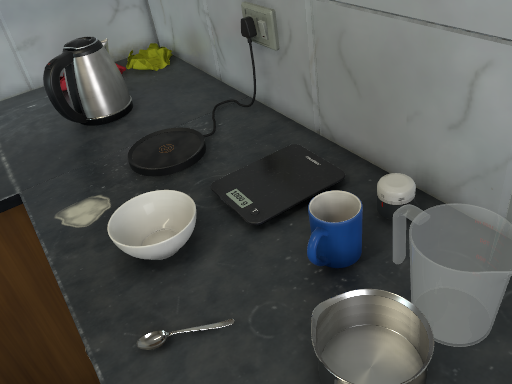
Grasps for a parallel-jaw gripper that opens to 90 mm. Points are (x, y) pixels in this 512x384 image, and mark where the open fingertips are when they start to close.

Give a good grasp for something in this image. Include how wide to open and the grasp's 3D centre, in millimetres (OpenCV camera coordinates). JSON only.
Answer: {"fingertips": [[370, 196], [421, 197]], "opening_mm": 82, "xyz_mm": [236, 8, 808]}

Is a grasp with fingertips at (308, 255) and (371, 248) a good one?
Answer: No

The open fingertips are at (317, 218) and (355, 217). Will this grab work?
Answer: No

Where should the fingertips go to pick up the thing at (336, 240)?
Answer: [[305, 228], [366, 227]]

